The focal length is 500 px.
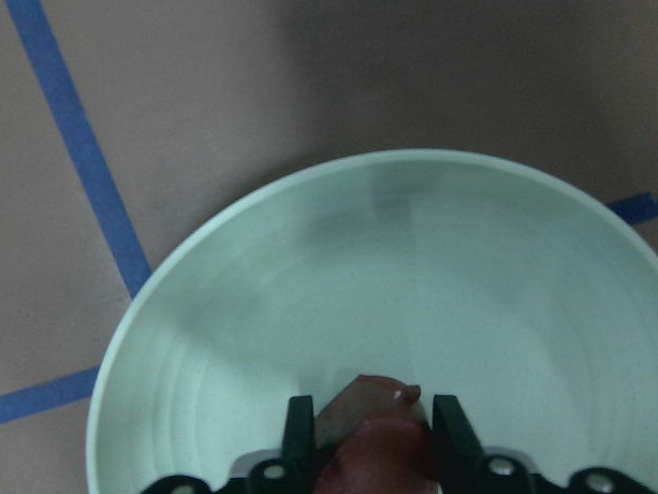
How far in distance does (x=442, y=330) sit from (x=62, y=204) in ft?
0.475

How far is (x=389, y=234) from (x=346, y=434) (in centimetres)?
6.9

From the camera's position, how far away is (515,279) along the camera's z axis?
7.11 inches

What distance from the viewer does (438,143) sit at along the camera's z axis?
18.0 cm

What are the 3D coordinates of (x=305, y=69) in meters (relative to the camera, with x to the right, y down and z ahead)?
(-0.008, -0.063, 0.175)

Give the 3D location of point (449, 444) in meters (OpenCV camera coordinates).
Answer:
(0.032, 0.052, 0.131)

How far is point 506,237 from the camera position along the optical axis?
0.575ft

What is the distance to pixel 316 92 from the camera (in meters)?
0.176

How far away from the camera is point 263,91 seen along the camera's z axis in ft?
0.576

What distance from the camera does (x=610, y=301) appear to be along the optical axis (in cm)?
17.3

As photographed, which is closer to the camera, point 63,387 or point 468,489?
point 468,489

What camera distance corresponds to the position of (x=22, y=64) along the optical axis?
0.171m

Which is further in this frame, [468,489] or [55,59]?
[55,59]

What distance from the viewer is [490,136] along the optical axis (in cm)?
18.1

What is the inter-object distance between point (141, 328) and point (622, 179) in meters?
0.182

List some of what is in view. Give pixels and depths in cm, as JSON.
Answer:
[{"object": "reddish-brown bun", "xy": [374, 462], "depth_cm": 14.3}, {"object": "green plate", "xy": [309, 290], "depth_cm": 18.3}]

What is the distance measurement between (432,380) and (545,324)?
0.047 m
